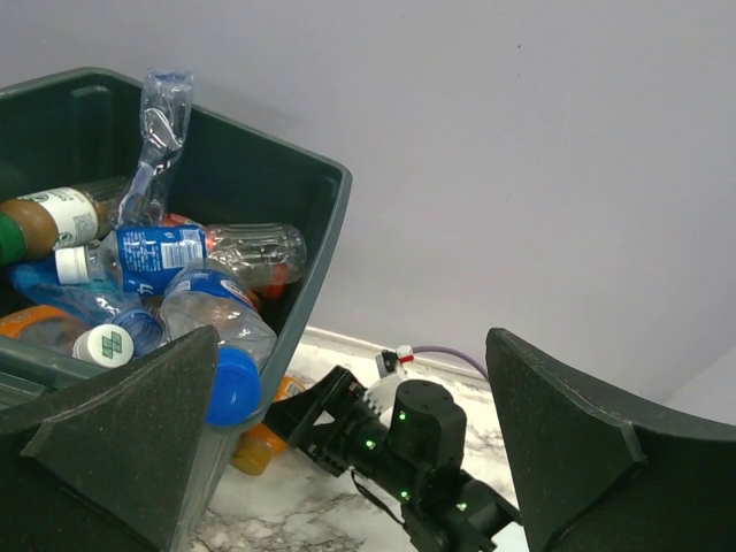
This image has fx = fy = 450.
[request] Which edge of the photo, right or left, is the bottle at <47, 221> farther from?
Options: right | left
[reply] right
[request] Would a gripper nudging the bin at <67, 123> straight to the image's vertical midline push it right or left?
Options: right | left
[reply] right
